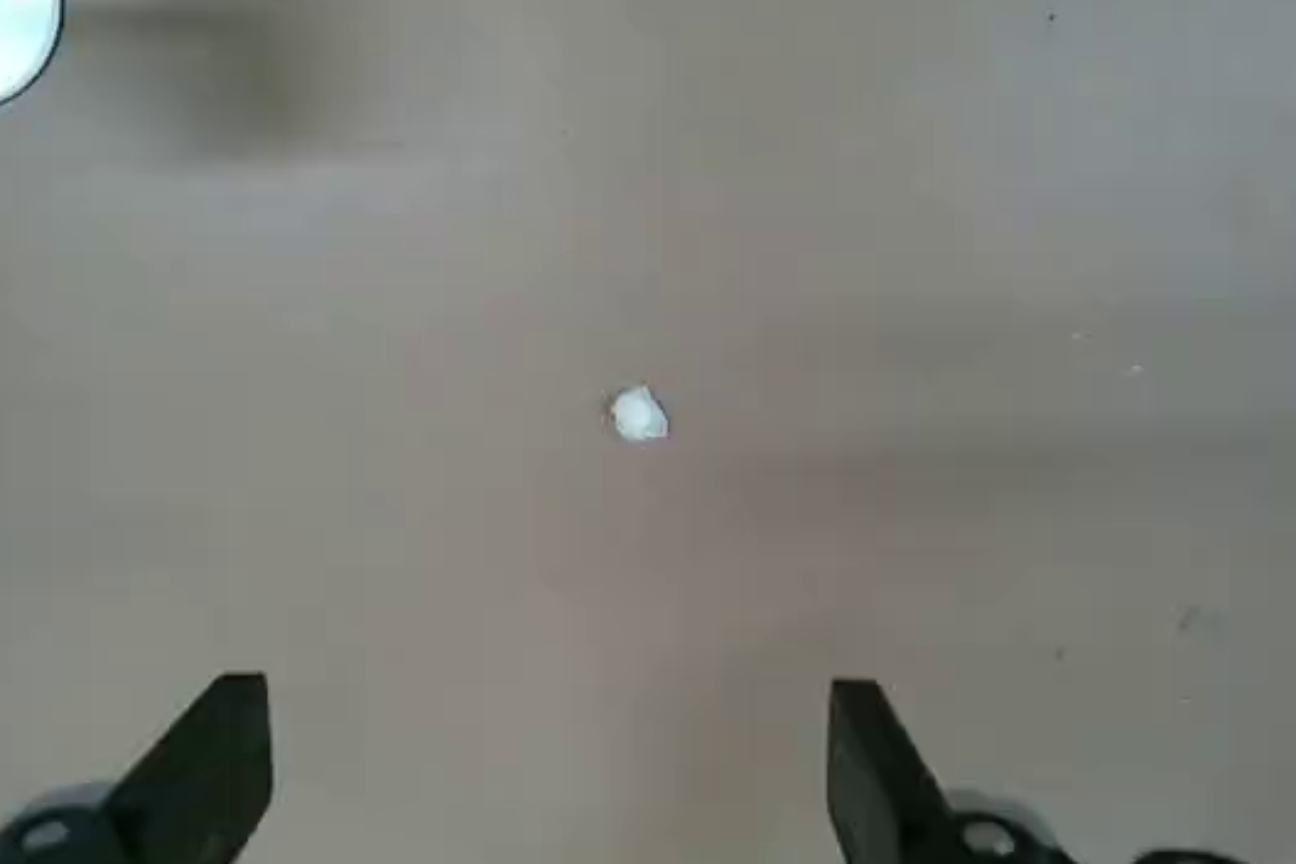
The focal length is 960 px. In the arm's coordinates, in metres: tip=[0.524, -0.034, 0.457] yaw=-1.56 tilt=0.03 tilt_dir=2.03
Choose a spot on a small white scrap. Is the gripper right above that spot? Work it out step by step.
Small white scrap: pixel (641, 420)
Spot straight below the gripper: (624, 364)
Offset right in the picture ≈ 0.011 m
Offset up in the picture ≈ -0.035 m
Picture right, in the arm's axes = (cos(yaw), sin(yaw)) = (cos(-1.56), sin(-1.56)) = (0.011, -1.000)
Picture up, in the arm's axes = (-sin(yaw), cos(yaw)) = (1.000, 0.011)
Move = offset right × picture right + offset up × picture up = 0.011 × (0.011, -1.000) + (-0.035) × (1.000, 0.011) = (-0.035, -0.011) m
Goal = tip + move = (0.524, -0.034) + (-0.035, -0.011) = (0.489, -0.045) m
Distance to move = √((-0.035)² + (-0.011)²) = 0.037 m
Lined up (within 0.02 m)? 0.037 ≥ 0.02, so no
